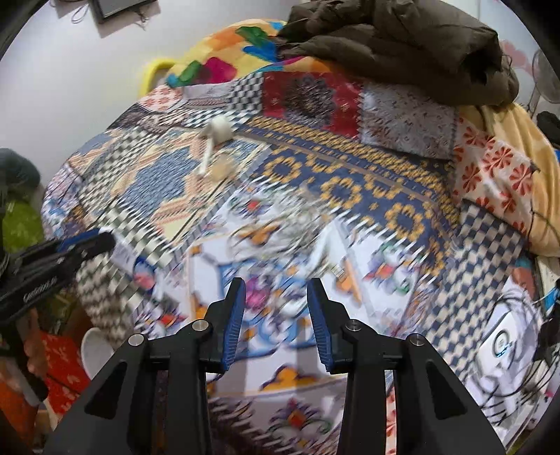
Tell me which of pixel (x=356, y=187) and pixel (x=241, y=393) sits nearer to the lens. pixel (x=241, y=393)
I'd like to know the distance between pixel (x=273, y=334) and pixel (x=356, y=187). 16.2 centimeters
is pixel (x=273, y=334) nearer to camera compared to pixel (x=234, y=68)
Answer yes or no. yes
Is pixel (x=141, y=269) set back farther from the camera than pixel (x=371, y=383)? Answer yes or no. yes
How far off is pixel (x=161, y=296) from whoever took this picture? 18.2 centimeters
